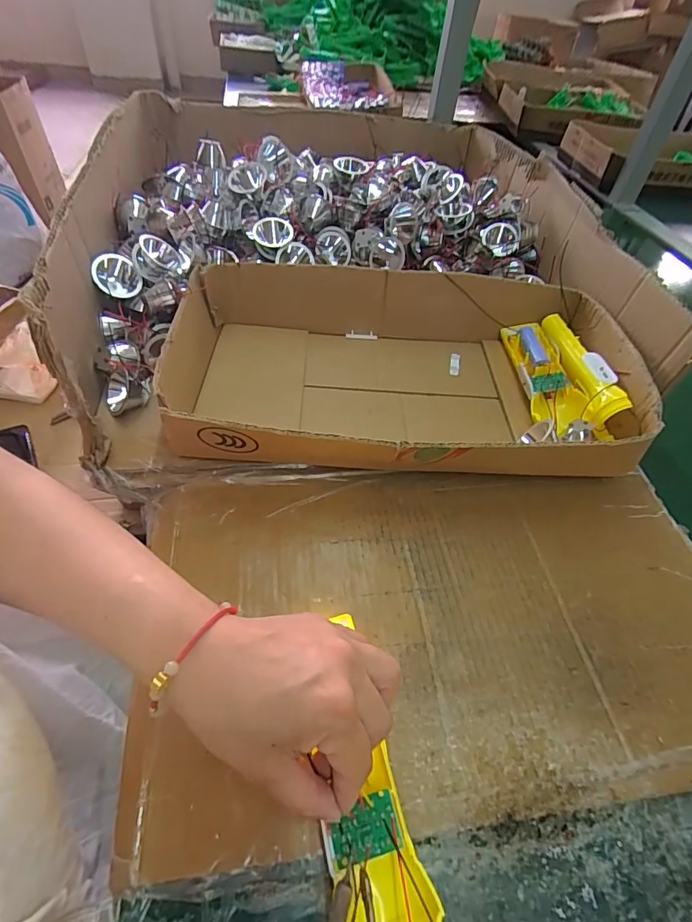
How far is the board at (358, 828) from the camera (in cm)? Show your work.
Endpoints: (326, 851), (400, 825)
Physical size ≈ 4.0 cm
Size in the image = √((400 − 326)² + (851 − 825)²) = 78 px
Focal length ≈ 450 px
Depth = focal length × physical size / size in the image = 450 × 4.0 / 78 = 23.1 cm
